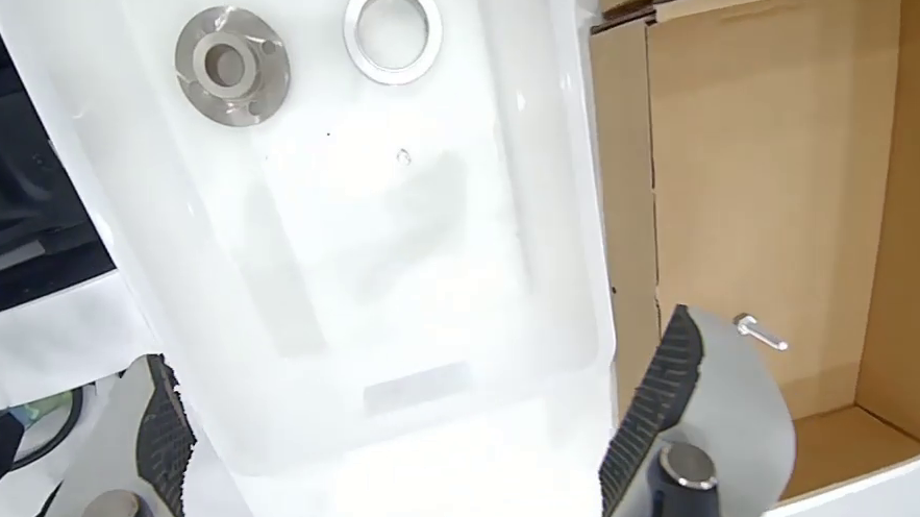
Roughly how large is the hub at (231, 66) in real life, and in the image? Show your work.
Physical size ≈ 5.6 cm
Endpoints: (180, 85), (284, 47)
Apparent size = √((284 − 180)² + (85 − 47)²) = 111 px
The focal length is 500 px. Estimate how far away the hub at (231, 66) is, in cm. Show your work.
Depth = focal length × physical size / apparent size = 500 × 5.6 / 111 = 25.2 cm
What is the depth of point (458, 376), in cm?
34.9
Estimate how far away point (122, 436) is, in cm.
9.3
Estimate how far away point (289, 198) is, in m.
0.288
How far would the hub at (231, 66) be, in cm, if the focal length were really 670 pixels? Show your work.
Depth = focal length × physical size / apparent size = 670 × 5.6 / 111 = 33.8 cm
